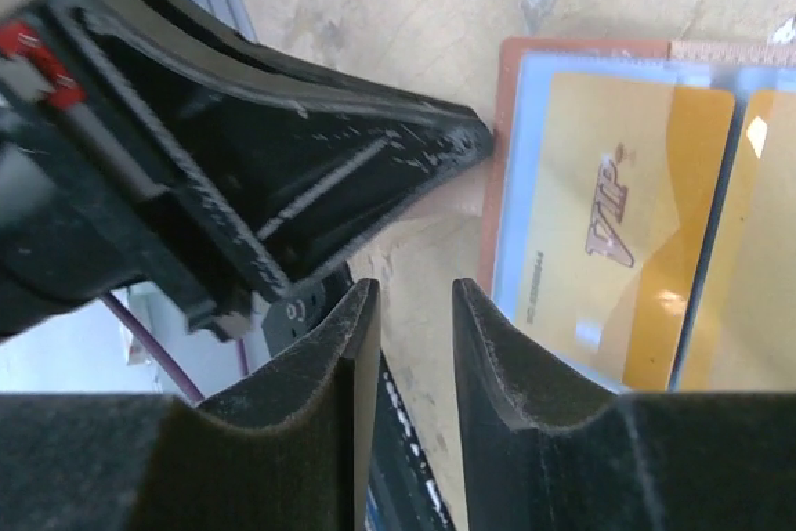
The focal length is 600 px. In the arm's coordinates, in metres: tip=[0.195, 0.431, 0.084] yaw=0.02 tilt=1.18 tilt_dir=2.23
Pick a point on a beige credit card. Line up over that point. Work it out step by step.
Beige credit card: pixel (636, 133)
Spot straight below the gripper: (602, 267)
Error right in the image: about 0.013 m
Error up in the image: about 0.041 m
Image right, in the arm's axes = (cos(yaw), sin(yaw)) = (cos(0.02), sin(0.02)) = (1.000, 0.020)
Image up, in the arm's axes = (-sin(yaw), cos(yaw)) = (-0.020, 1.000)
Move = error right * image right + error up * image up = 0.013 * (1.000, 0.020) + 0.041 * (-0.020, 1.000) = (0.012, 0.041) m
Goal = tip + move = (0.195, 0.431) + (0.012, 0.041) = (0.207, 0.472) m
Length of the move = sqrt(0.012^2 + 0.041^2) = 0.043 m
Lined up before the move (within 0.02 m)? 0.043 >= 0.02, so no
